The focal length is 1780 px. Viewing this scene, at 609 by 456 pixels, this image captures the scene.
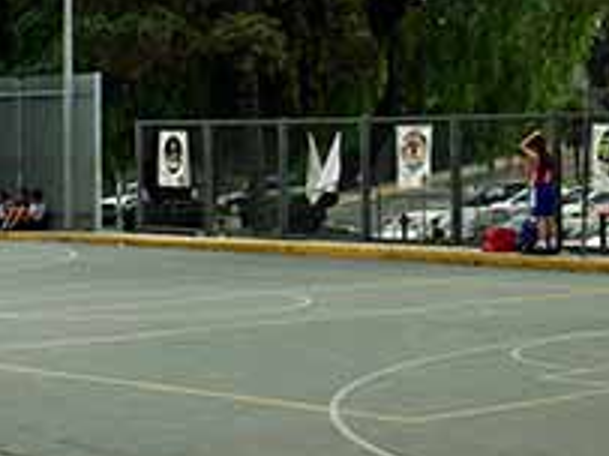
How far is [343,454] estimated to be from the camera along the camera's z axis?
36.4 ft

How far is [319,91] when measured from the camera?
46805 millimetres

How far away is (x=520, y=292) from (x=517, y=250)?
5657mm

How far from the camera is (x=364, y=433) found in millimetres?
11850

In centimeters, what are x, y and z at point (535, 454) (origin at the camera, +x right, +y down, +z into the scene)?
(141, 138, 1101)

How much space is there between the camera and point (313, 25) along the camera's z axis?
46.7 metres

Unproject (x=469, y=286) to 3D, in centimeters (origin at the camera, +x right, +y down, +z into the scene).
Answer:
(218, 77, 2378)

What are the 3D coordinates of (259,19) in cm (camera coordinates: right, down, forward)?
(-103, -478, 4070)

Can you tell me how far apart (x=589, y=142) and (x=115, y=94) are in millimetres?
21258

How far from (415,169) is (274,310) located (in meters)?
10.9

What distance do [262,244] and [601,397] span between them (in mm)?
18732

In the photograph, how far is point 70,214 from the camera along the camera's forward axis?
120 feet

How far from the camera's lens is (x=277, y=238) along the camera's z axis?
32.5m

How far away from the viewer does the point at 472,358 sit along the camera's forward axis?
15.7 m

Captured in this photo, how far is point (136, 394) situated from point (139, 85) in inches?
1303

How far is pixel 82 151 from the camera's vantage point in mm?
36487

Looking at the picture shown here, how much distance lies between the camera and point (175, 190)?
35.3 metres

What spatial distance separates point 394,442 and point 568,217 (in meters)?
18.2
